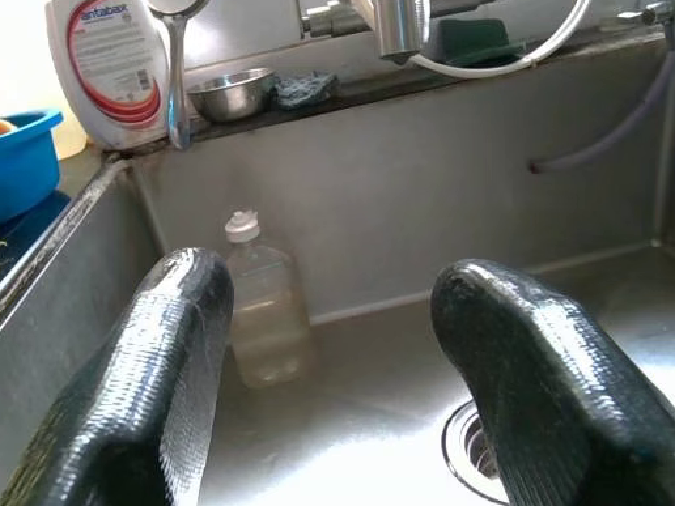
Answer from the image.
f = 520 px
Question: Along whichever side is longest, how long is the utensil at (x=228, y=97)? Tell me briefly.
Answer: around 0.077 m

